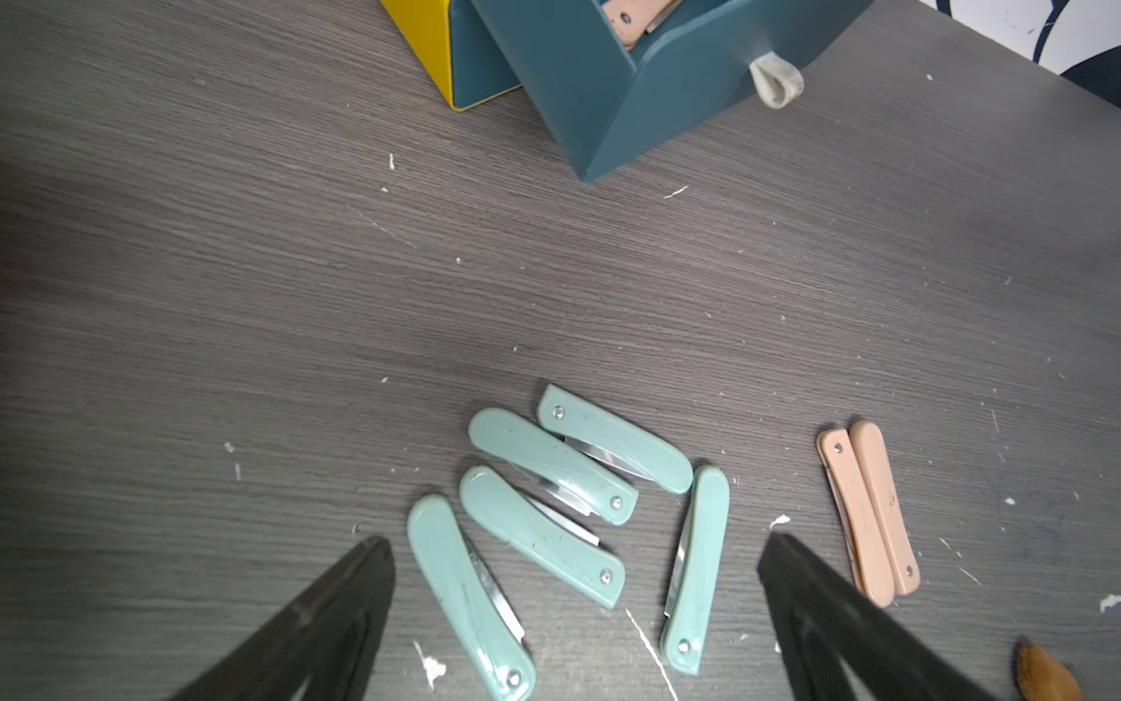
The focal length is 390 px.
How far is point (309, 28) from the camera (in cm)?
23.5
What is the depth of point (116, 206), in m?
0.186
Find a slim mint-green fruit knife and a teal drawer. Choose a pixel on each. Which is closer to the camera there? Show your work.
Slim mint-green fruit knife: at (554, 541), depth ≈ 19.8 cm
Teal drawer: at (616, 100), depth ≈ 12.7 cm
Comparison: 12.7 < 19.8
Closer: teal drawer
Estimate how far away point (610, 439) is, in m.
0.218
